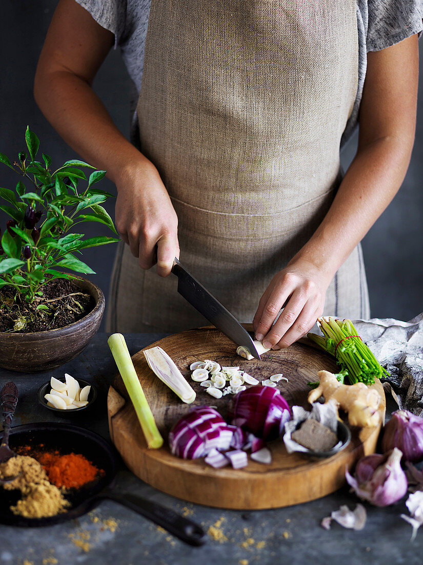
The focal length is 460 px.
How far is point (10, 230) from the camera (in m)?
0.905
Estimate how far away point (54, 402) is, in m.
0.925
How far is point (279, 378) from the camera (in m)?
0.984
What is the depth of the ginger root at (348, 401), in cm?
85.1
